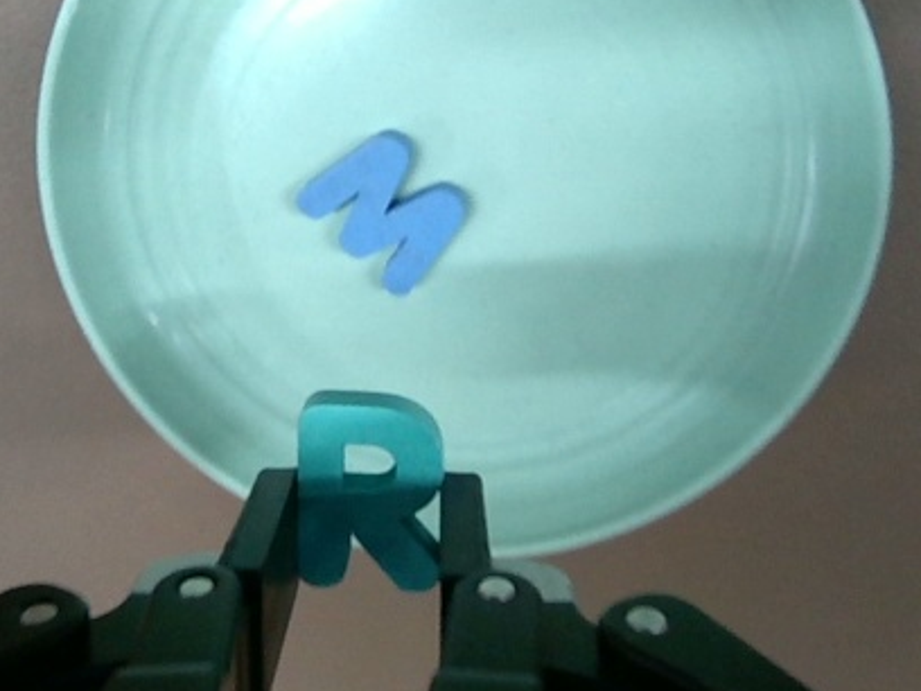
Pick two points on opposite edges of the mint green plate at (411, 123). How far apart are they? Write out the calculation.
Real size ≈ 19.5 cm
Opposite edges: (53, 42), (881, 231)
Apparent size = √((881 - 53)² + (231 - 42)²) = 849 px
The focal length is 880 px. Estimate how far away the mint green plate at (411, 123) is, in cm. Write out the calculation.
Distance = focal length × real size / apparent size = 880 × 19.5 / 849 = 20.2 cm
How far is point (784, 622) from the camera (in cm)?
26.9
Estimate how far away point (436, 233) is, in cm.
22.8
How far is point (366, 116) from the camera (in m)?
0.224
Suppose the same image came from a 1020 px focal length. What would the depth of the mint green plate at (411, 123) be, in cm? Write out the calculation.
Distance = focal length × real size / apparent size = 1020 × 19.5 / 849 = 23.4 cm
